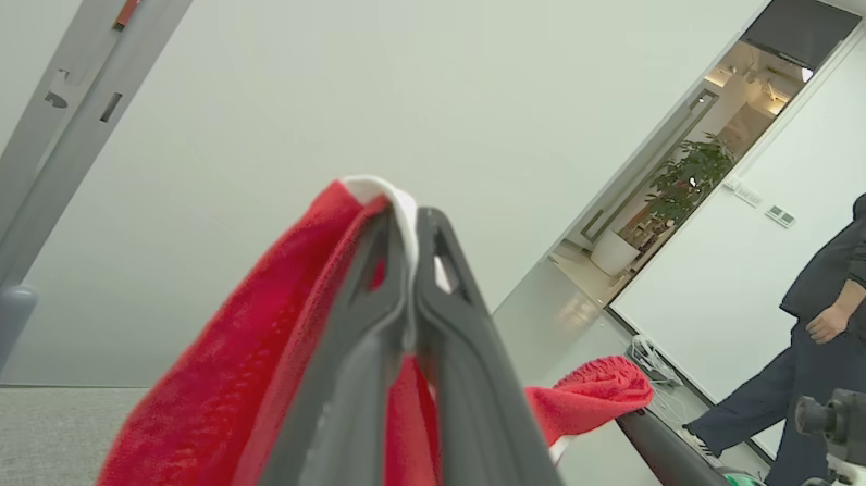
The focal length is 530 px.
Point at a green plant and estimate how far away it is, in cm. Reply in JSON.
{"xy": [694, 172], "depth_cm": 374.3}
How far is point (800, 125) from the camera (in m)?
3.298
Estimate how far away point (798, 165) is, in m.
3.249
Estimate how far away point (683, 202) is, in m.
3.768
